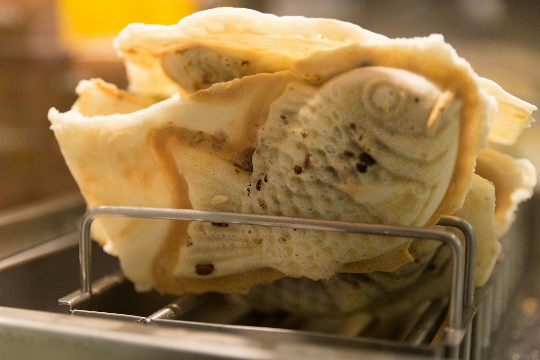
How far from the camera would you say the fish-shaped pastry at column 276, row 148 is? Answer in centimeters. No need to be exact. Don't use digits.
twenty-seven centimetres
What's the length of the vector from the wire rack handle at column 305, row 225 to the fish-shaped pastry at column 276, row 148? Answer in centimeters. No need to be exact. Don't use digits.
three centimetres
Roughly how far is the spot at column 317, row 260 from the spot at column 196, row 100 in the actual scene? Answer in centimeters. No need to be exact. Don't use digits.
seven centimetres
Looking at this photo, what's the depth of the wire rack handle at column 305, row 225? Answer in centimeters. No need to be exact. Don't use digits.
twenty-six centimetres
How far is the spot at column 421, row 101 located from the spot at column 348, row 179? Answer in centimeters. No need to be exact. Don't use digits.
four centimetres
